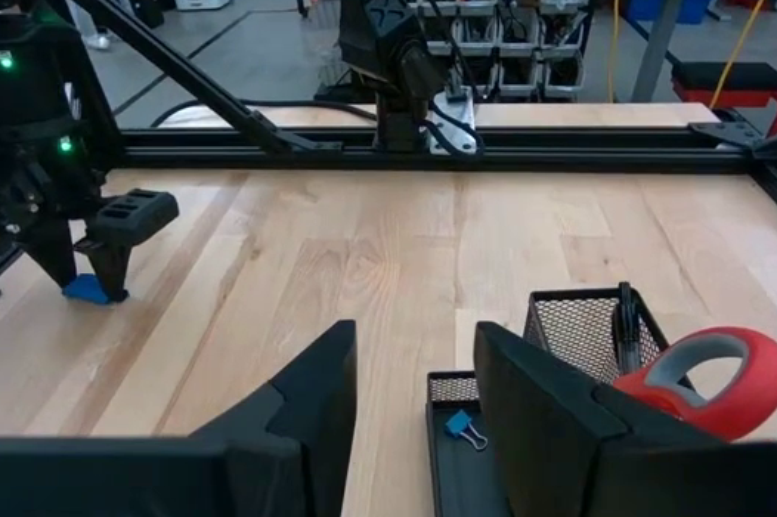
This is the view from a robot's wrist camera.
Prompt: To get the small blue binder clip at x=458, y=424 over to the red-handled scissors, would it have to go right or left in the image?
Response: Right.

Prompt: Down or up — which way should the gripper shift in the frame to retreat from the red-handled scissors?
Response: Up.

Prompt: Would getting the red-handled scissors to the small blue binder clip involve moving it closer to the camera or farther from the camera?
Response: Farther.

